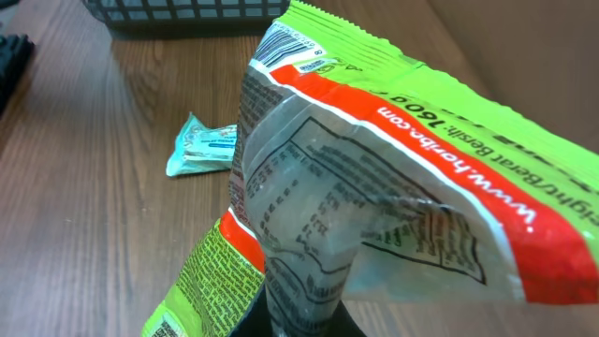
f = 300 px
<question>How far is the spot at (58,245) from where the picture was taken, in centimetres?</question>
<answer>Approx. 33.2 cm</answer>
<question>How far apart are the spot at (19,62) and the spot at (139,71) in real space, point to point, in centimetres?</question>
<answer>Approx. 18.0 cm</answer>
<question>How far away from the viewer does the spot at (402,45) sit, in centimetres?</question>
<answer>Approx. 57.1 cm</answer>
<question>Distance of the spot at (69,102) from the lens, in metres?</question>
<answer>Approx. 0.443 m</answer>
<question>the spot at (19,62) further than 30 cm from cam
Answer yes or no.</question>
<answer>Yes</answer>
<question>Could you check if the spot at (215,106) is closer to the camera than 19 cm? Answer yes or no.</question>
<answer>No</answer>
